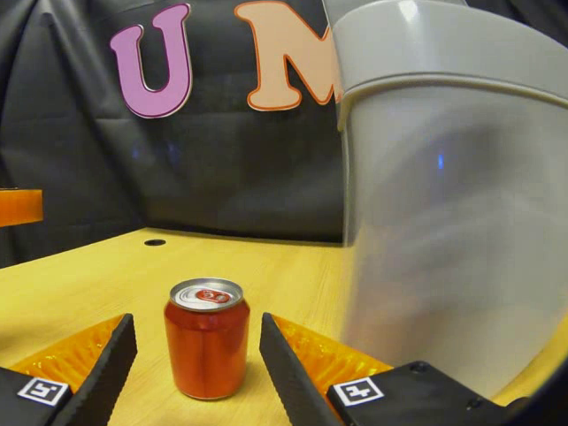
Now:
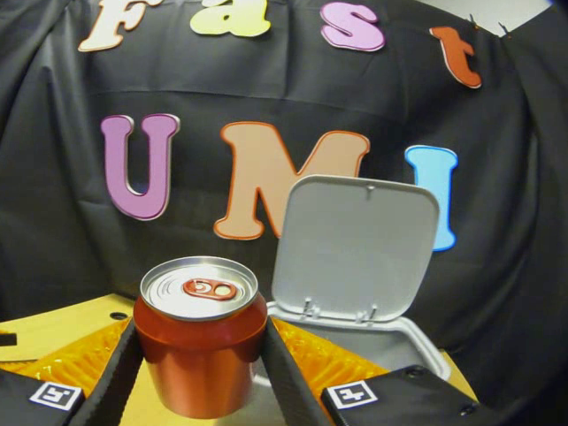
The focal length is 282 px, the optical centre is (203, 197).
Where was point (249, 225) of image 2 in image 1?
[285, 93]
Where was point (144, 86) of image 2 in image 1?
[148, 0]
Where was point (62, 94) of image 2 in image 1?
[66, 30]
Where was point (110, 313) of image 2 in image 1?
[142, 244]
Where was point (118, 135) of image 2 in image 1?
[128, 43]
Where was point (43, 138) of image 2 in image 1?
[52, 69]
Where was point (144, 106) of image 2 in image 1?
[152, 14]
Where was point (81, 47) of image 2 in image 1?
out of view
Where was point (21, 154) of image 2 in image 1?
[30, 88]
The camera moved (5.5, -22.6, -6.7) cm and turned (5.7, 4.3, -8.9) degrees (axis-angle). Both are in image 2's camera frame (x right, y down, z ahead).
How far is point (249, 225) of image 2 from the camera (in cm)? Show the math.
Match in image 1: (285, 93)
Lens distortion: too large to triangulate
Depth ≈ 64.1 cm
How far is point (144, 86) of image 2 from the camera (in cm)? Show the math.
Match in image 1: (148, 0)
Lens distortion: too large to triangulate
Depth ≈ 69.1 cm
